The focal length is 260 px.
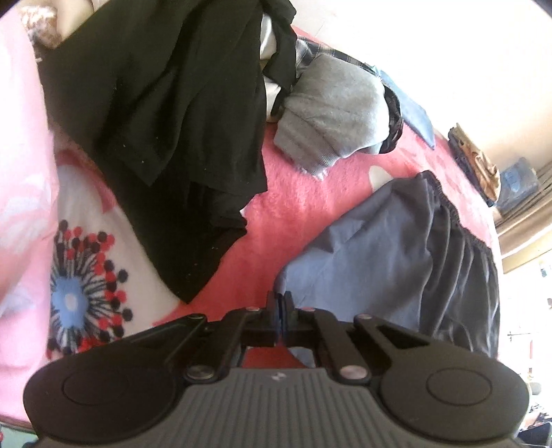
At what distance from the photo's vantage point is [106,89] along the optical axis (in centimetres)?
13.3

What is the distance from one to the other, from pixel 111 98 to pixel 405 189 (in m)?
0.403

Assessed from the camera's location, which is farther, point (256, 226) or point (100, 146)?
point (256, 226)

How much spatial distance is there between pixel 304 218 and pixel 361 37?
4.589 feet

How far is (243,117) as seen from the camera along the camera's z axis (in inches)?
8.57

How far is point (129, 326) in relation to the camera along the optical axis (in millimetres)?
181

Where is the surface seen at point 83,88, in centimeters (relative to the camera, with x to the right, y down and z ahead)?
(-12.1, -8.8, 11.8)

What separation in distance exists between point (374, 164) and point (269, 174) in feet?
0.676

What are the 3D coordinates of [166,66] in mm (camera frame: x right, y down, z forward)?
(-79, -117, 157)

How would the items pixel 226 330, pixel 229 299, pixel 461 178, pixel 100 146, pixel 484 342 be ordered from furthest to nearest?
pixel 461 178 > pixel 484 342 > pixel 229 299 > pixel 100 146 > pixel 226 330

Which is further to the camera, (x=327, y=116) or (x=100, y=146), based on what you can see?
(x=327, y=116)

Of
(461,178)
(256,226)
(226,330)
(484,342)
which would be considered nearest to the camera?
(226,330)

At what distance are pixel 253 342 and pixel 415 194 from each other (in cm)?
38.2

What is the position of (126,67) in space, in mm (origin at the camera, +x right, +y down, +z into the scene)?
(-99, -107, 134)

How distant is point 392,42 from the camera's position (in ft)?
3.572

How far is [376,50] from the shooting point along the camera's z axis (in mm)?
1164

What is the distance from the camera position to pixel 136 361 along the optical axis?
60 millimetres

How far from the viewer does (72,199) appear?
19.9cm

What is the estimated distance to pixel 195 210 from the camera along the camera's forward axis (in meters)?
0.220

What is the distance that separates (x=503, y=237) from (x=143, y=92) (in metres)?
1.926

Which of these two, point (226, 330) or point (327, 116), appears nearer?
point (226, 330)

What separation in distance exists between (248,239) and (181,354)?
0.187 meters

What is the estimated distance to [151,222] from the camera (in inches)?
8.34
